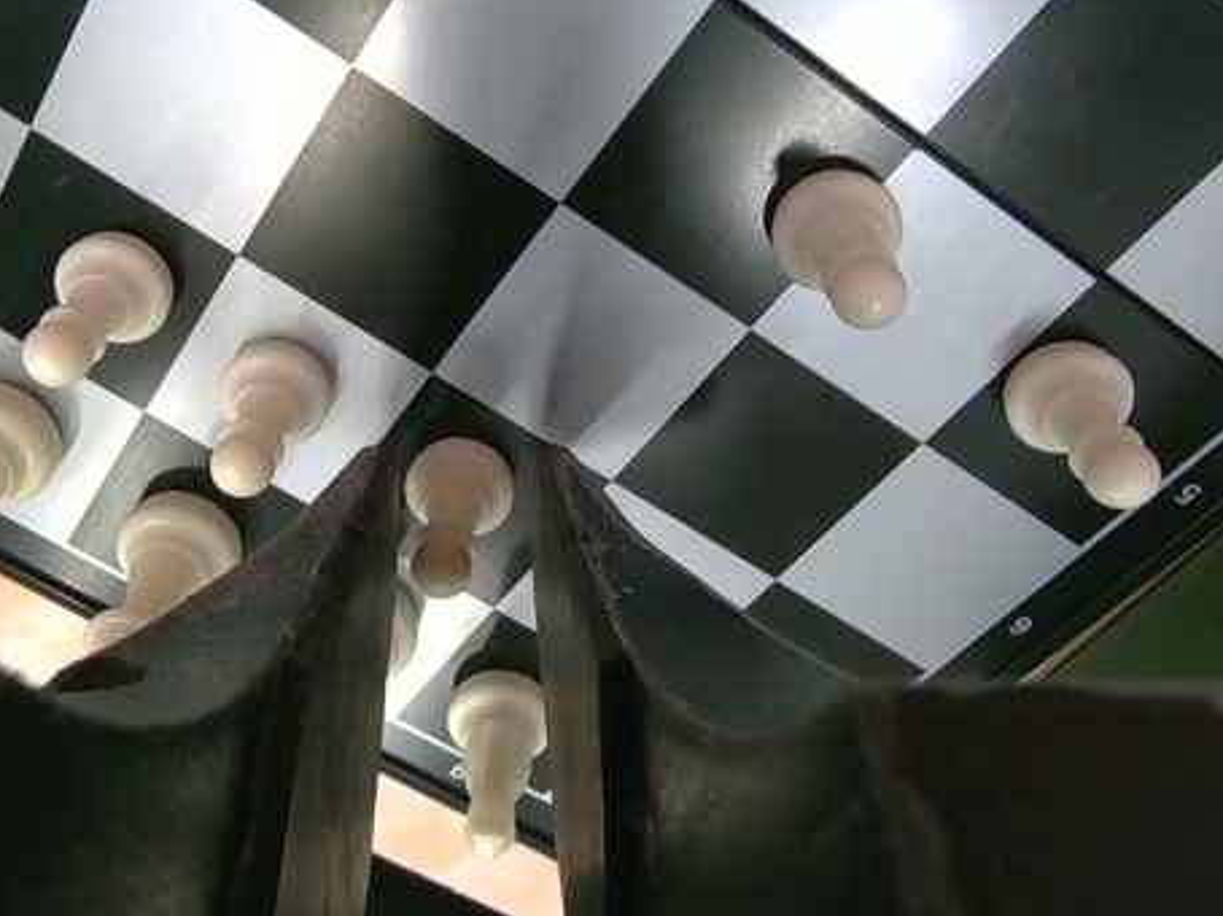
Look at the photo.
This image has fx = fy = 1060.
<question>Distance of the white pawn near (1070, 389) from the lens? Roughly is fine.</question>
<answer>0.14 m</answer>
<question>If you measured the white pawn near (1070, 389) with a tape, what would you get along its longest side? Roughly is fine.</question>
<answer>0.02 m</answer>
